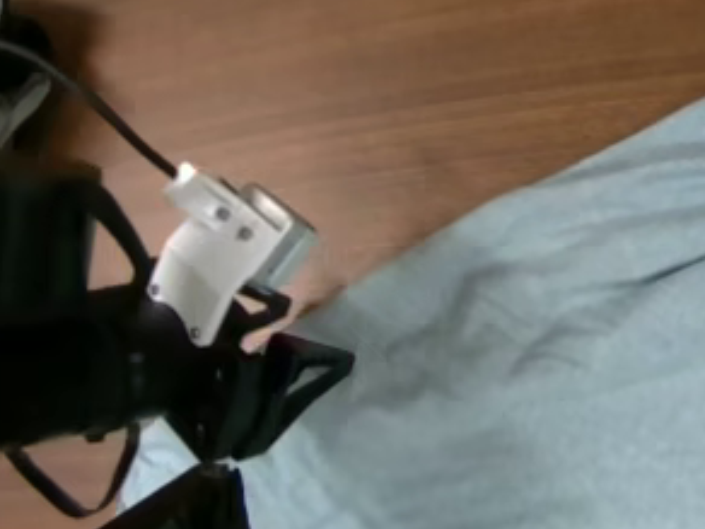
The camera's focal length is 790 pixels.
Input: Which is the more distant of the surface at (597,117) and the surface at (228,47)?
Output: The surface at (228,47)
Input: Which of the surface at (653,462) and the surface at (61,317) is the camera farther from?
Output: The surface at (653,462)
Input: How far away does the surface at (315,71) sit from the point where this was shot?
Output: 55 cm
